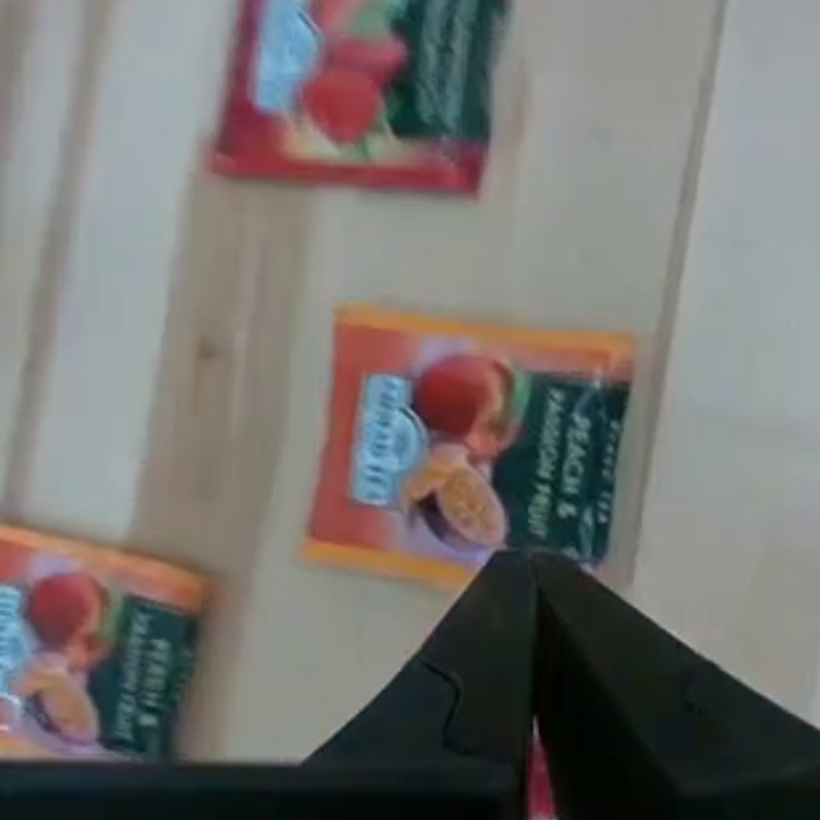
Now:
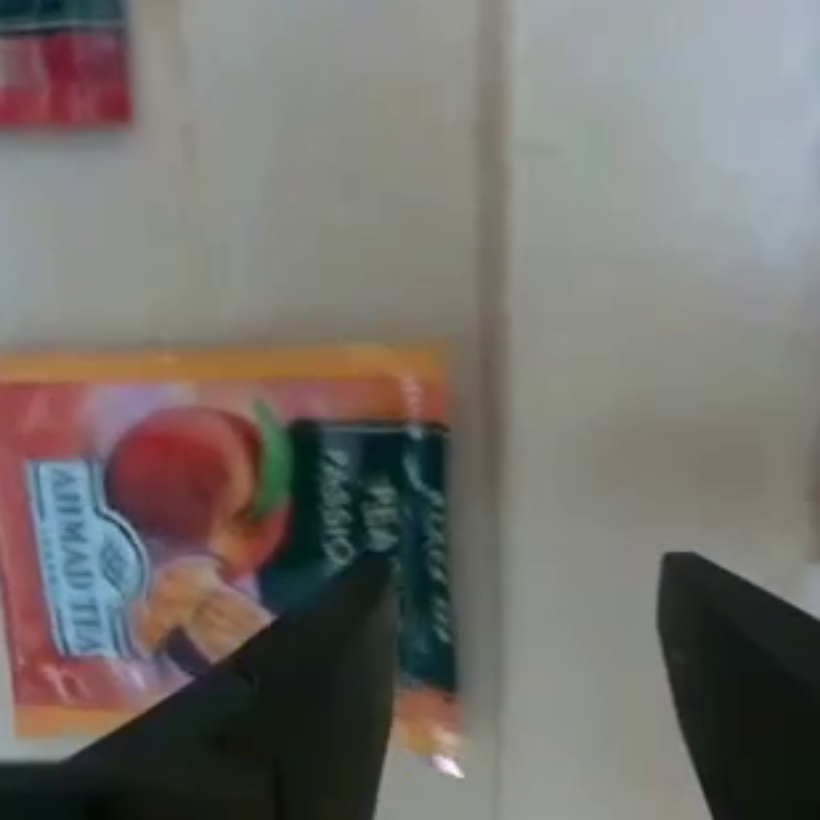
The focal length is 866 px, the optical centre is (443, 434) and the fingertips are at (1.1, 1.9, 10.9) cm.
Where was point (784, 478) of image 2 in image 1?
out of view
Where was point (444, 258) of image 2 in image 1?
[641, 291]
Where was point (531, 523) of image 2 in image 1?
[671, 455]
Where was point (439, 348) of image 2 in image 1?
[631, 341]
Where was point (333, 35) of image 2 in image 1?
[600, 168]
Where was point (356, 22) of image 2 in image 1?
[614, 163]
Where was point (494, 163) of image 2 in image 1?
[680, 244]
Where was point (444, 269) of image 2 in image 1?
[641, 297]
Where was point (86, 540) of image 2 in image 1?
[390, 425]
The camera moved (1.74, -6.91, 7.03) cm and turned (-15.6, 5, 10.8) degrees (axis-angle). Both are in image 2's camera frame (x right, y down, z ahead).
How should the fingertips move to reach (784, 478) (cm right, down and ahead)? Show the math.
Match in image 1: out of view, so can't triangulate
Estimated depth ≈ 11.8 cm
Right of the camera = (x - centre x) · depth / focal length = (784 - 443) · 11.8 / 866 = 4.6 cm
Down from the camera = (y - centre y) · depth / focal length = (478 - 434) · 11.8 / 866 = 0.6 cm
Offset = (right, down, depth) - fingertips = (4.6, 0.6, 11.8) - (1.1, 1.9, 10.9) = (3.5, -1.3, 0.9) cm
Between the fingers? maybe
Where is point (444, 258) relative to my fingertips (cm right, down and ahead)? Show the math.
Match in image 1: (641, 291)
Lens distortion: small
Without the rotation = (641, 291) rotated by (15.6, -5, -10.8) degrees = (522, 5)
Shift in y = 5 - 258 = -253 px
Pixels from centre = 5 - 434 = -429 px
Depth = (focal length · move down - pixels from centre · move ahead) / shift = (866 · (-6.91) - (-429) · 7.03) / (-253) = (-5984.06 - (-3015.87)) / (-253) = -2968.19 / (-253) = 11.7 cm
Right of the camera = (x - centre x) · depth / focal length = (444 - 443) · 11.7 / 866 = 0.0 cm
Down from the camera = (y - centre y) · depth / focal length = (258 - 434) · 11.7 / 866 = -2.4 cm
Offset = (right, down, depth) - fingertips = (0.0, -2.4, 11.7) - (1.1, 1.9, 10.9) = (-1.1, -4.3, 0.8) cm
Between the fingers? no
